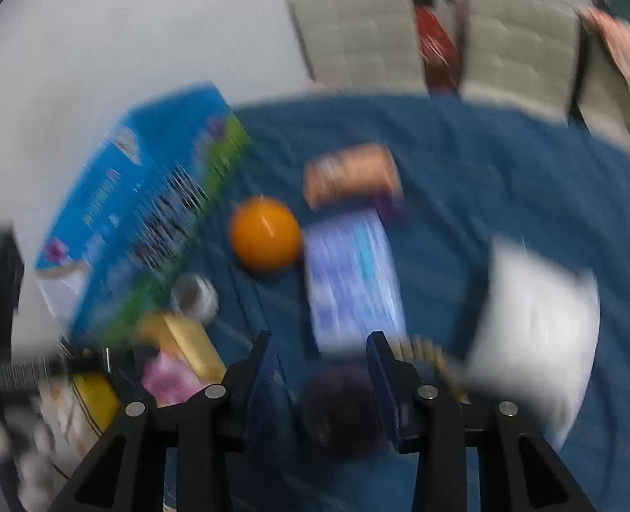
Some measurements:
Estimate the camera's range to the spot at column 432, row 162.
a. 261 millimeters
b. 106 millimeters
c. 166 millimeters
a.
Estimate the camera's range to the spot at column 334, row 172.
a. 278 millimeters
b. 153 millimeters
a.
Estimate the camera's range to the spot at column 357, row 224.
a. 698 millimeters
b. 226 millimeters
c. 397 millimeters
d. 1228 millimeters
b.
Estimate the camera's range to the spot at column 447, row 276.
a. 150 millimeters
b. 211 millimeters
b.
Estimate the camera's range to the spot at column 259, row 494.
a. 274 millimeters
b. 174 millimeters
b.
